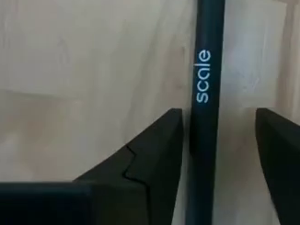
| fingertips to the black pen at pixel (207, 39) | 3.1 centimeters |
